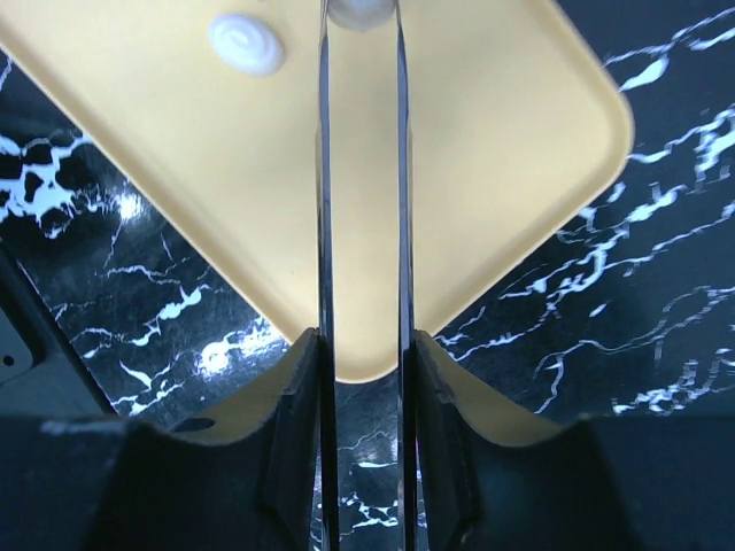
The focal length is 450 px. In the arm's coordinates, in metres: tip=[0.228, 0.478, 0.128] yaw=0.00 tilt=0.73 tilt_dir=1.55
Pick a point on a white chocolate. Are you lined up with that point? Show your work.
White chocolate: at (244, 40)
Where the gripper would land if it went straight down: (365, 287)
Gap right in the image ≈ -0.059 m
Gap up in the image ≈ 0.129 m
Image right, in the arm's axes = (cos(yaw), sin(yaw)) = (cos(0.00), sin(0.00)) = (1.000, 0.000)
Image up, in the arm's axes = (-sin(yaw), cos(yaw)) = (0.000, 1.000)
Move = gap right × image right + gap up × image up = -0.059 × (1.000, 0.000) + 0.129 × (0.000, 1.000) = (-0.059, 0.129) m
Goal = tip + move = (0.228, 0.478) + (-0.059, 0.129) = (0.169, 0.607) m
Length of the move = √((-0.059)² + 0.129²) = 0.142 m
Lined up (within 0.02 m)? 0.142 ≥ 0.02, so no
